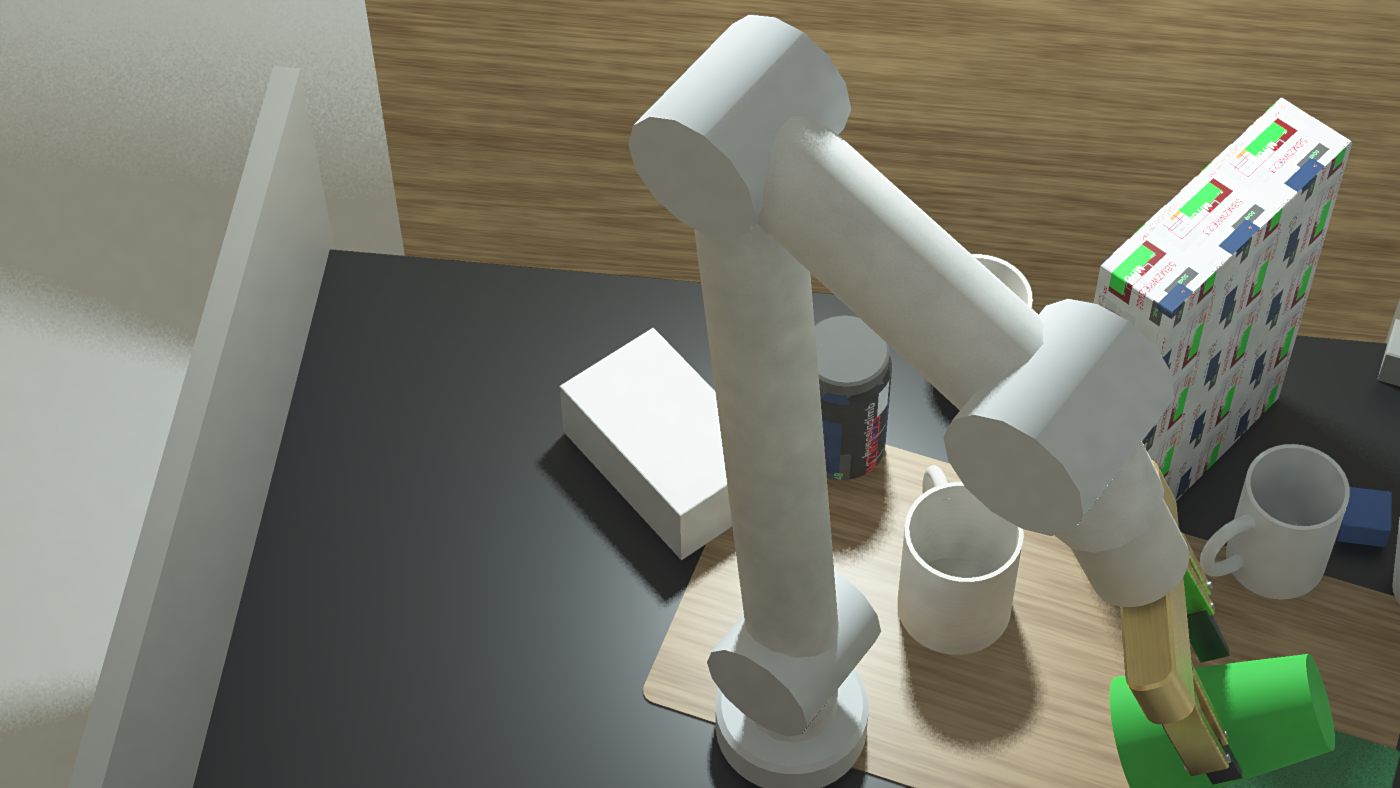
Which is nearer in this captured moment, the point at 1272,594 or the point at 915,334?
the point at 915,334

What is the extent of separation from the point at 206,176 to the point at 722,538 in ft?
3.912

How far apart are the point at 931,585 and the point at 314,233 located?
0.559 m

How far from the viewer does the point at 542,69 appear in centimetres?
226.7

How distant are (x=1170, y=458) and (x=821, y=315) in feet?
1.030

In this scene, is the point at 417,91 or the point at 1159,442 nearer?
the point at 1159,442

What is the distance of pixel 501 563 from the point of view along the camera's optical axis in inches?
75.52

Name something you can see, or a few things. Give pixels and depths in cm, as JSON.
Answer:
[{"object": "box", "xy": [1228, 282], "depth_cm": 172.8}, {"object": "jar", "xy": [852, 395], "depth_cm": 187.0}]

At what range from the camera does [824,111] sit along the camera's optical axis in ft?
4.456

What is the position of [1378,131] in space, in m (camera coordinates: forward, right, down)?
(2.207, 0.558, -0.216)

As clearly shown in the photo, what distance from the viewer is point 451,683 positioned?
186.2cm

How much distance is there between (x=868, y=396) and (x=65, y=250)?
1.283m

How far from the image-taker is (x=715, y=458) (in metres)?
1.895

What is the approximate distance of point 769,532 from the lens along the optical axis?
159.9cm

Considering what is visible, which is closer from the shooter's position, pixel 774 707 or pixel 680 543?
pixel 774 707

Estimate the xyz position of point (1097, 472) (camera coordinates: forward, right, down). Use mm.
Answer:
(1273, 189, 37)

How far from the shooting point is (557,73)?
2269 mm

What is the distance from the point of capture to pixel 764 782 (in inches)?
70.86
